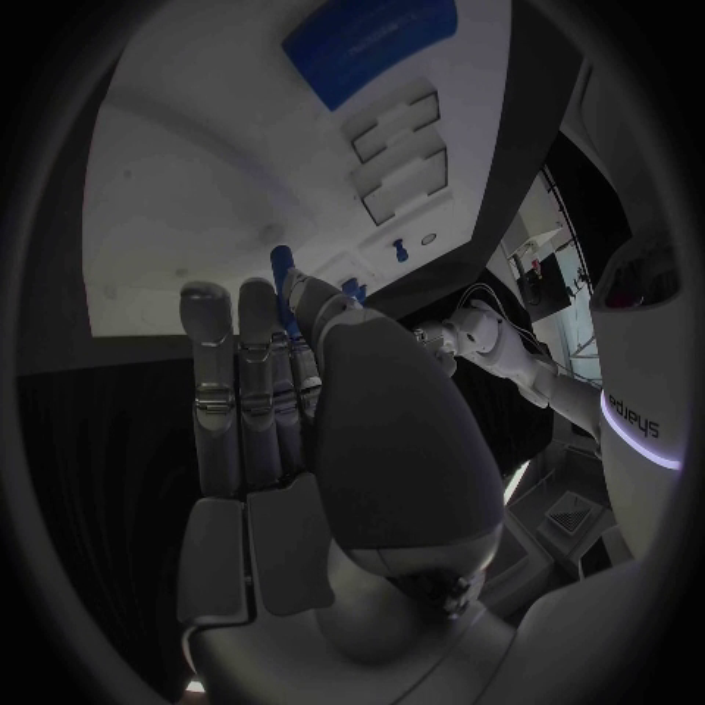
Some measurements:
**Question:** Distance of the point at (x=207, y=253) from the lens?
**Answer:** about 4.3 inches

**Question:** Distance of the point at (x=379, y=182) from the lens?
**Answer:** about 4.4 inches

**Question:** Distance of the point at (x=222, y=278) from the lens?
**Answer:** about 5.5 inches

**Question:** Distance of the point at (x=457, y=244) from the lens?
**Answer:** about 11.1 inches

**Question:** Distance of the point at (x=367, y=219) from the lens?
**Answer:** about 6.7 inches

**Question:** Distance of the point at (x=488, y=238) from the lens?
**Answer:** about 11.6 inches

